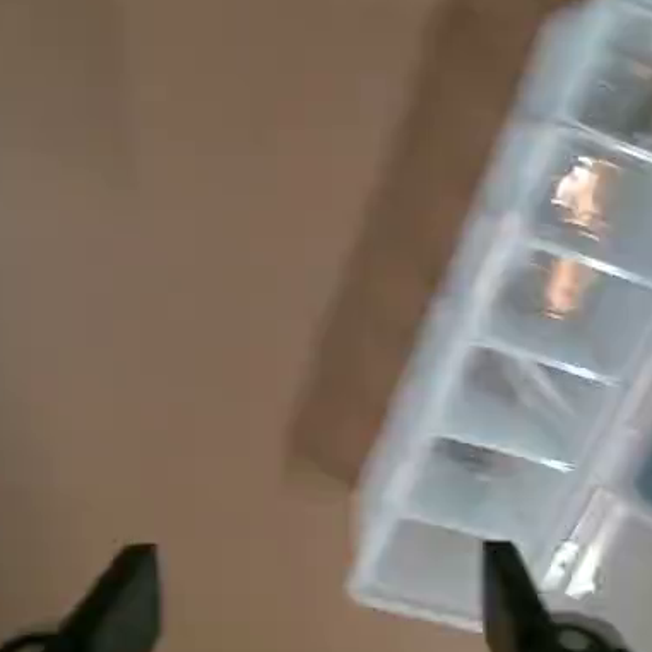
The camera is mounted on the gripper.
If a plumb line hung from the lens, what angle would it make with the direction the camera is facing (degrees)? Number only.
21
